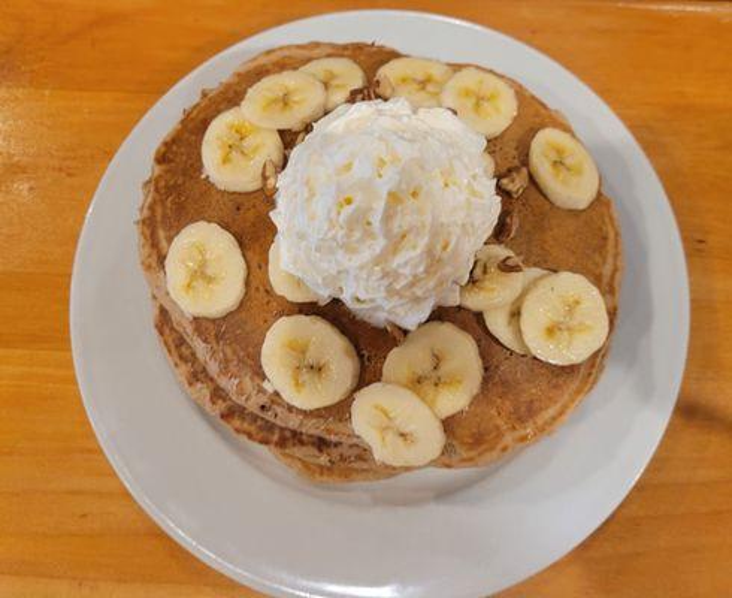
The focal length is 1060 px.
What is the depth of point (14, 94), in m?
0.477
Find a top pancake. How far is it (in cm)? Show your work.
Location: (247, 219)
Endpoints: (144, 205), (605, 349)
Span in pixels = √((605 - 144)² + (349 - 205)²) = 483 px
Real span ≈ 17.6 cm
Depth = focal length × real span / span in pixels = 1060 × 17.6 / 483 = 38.6 cm
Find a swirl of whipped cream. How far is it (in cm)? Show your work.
Location: (387, 210)
Endpoints: (324, 299), (447, 111)
Span in pixels = √((447 - 324)² + (299 - 111)²) = 225 px
Real span ≈ 7.1 cm
Depth = focal length × real span / span in pixels = 1060 × 7.1 / 225 = 33.4 cm
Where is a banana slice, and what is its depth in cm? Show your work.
Location: (436, 367)
Endpoints: (393, 349), (480, 386)
Span in pixels = √((480 - 393)² + (386 - 349)²) = 95 px
Real span ≈ 3.3 cm
Depth = focal length × real span / span in pixels = 1060 × 3.3 / 95 = 36.8 cm
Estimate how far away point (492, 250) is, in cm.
37.2
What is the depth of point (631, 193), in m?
0.440
